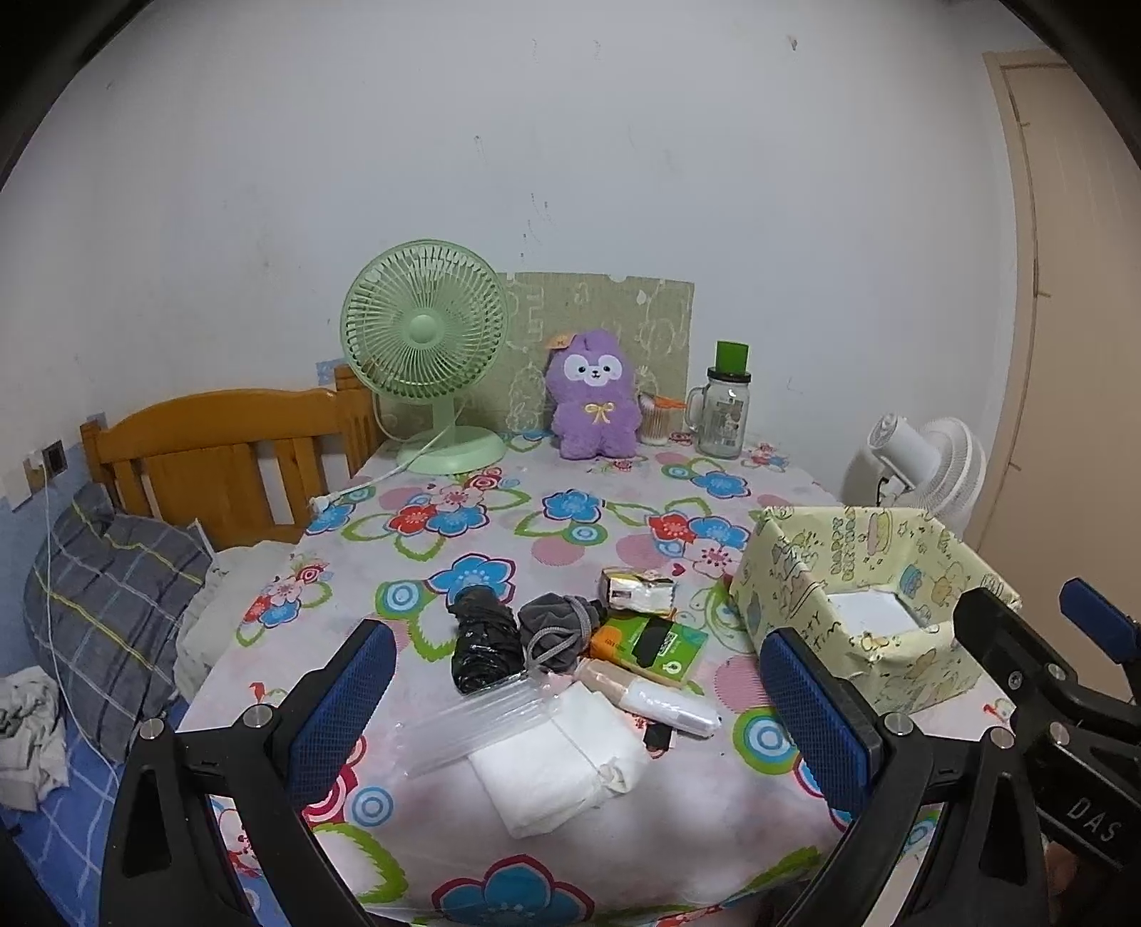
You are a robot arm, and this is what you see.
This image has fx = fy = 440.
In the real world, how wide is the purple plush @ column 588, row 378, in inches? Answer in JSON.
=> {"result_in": 4.8}
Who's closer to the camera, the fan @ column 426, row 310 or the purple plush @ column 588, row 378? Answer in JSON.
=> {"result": "fan"}
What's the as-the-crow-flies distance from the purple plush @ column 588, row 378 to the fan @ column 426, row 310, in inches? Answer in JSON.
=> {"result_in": 10.7}
